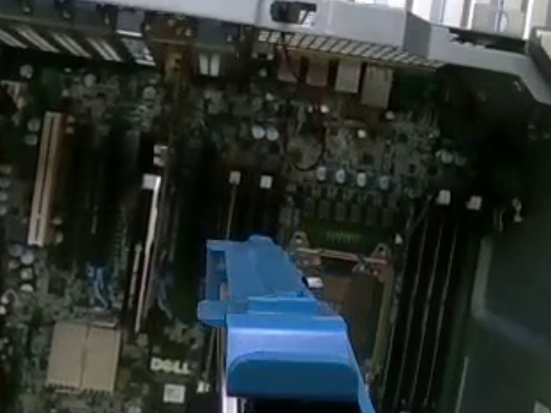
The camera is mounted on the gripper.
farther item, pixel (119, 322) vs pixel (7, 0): pixel (119, 322)
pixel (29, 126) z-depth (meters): 0.444
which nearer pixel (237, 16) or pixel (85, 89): pixel (237, 16)
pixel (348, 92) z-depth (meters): 0.465
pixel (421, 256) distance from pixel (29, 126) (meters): 0.274
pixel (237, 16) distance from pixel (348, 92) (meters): 0.169
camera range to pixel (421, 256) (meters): 0.480
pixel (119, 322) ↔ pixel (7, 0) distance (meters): 0.221
